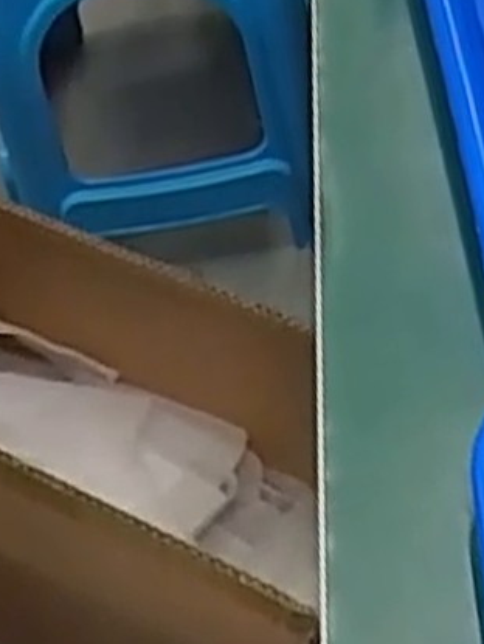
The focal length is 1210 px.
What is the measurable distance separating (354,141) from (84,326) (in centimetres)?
60.3

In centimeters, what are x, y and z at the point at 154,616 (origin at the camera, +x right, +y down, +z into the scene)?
(-4.9, 16.5, 72.3)

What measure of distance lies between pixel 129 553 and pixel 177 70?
968 mm

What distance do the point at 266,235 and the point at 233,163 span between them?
9.4 centimetres

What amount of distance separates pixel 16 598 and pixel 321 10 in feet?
1.57

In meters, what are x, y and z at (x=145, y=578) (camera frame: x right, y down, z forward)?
(-0.052, 0.138, 0.695)

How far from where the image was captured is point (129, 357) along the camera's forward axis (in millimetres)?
1007

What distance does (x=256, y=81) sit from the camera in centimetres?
116.3

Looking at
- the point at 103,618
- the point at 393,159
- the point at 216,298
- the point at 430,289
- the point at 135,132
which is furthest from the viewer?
the point at 135,132

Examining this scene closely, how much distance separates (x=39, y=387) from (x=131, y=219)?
262 mm

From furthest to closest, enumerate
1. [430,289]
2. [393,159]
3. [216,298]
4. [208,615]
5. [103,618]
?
[216,298] > [103,618] > [208,615] > [393,159] > [430,289]

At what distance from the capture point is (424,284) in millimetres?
379

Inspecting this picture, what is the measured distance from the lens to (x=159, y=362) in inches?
39.47

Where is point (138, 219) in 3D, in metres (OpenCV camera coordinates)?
(-0.105, -0.104, 1.237)

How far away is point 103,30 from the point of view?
1515 millimetres

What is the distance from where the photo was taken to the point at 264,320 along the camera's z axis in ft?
3.05

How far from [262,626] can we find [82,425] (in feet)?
1.22

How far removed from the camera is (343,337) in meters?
0.38

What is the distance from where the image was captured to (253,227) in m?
1.25

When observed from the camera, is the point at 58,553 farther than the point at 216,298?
No

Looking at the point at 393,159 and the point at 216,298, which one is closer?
the point at 393,159

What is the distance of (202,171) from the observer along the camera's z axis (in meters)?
1.22

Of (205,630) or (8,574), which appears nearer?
(205,630)
